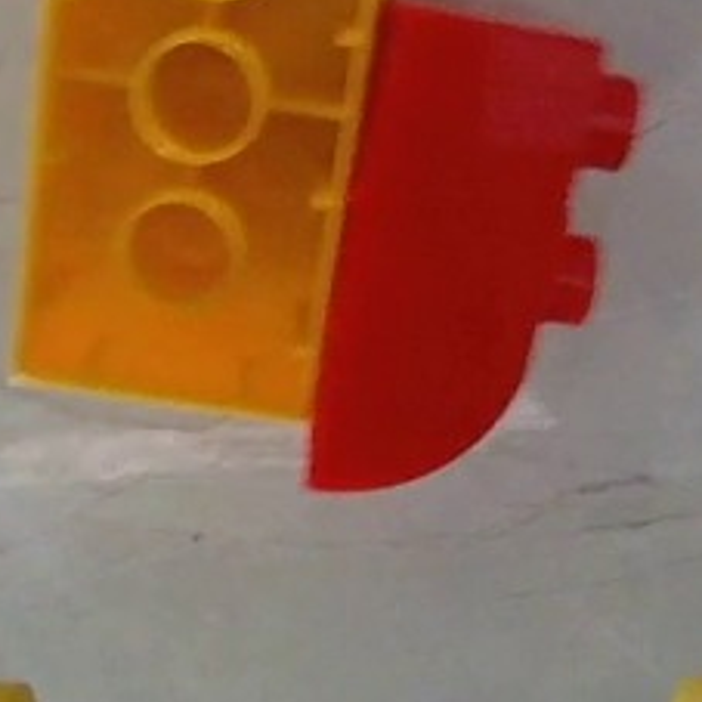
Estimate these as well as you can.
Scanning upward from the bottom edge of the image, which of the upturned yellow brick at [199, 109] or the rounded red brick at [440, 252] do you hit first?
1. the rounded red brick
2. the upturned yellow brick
1.
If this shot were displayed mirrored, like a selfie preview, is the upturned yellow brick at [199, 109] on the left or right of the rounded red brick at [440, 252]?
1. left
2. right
2.
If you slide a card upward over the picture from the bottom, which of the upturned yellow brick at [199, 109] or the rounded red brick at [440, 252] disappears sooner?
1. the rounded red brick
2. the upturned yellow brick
1.
